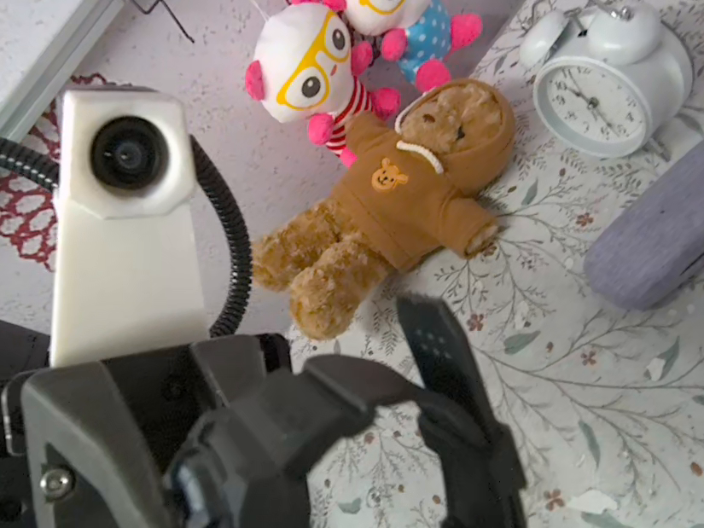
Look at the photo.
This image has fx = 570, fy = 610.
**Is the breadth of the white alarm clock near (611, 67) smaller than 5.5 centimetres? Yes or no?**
no

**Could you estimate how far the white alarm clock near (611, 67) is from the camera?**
~42.5 centimetres

